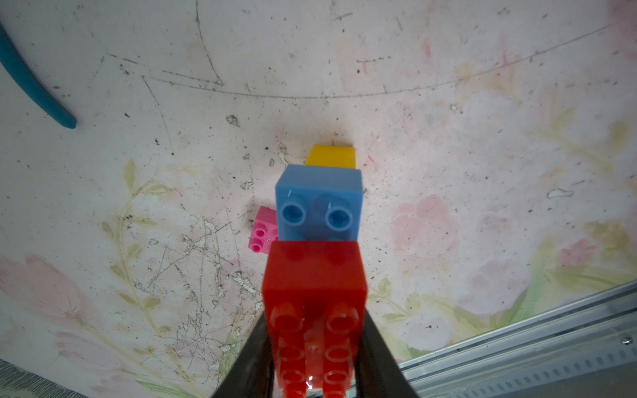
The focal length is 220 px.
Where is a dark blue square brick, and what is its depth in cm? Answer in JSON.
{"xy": [319, 194], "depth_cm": 8.0}
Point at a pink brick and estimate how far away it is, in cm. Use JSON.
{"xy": [264, 235], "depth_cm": 18.3}
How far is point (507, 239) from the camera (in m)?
0.20
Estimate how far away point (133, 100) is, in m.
0.16
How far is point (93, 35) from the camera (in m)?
0.15
